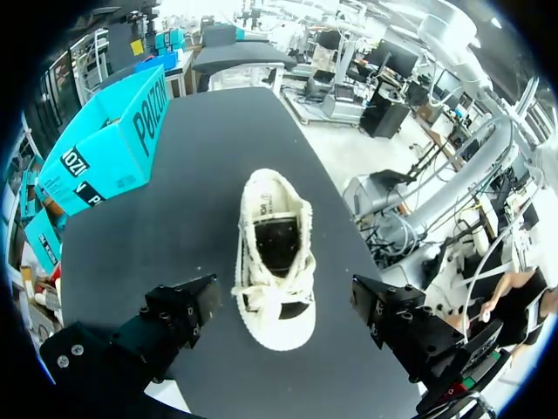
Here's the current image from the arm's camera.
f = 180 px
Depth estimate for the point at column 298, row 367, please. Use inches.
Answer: About 7.7 inches from the camera.
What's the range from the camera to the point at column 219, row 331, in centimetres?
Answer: 20.5 centimetres, roughly.
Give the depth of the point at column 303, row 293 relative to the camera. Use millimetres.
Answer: 190 millimetres from the camera.
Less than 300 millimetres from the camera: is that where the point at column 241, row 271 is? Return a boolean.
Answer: true
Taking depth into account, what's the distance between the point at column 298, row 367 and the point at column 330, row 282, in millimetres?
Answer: It comes to 143 millimetres.
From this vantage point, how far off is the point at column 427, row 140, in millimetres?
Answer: 2575 millimetres, roughly.
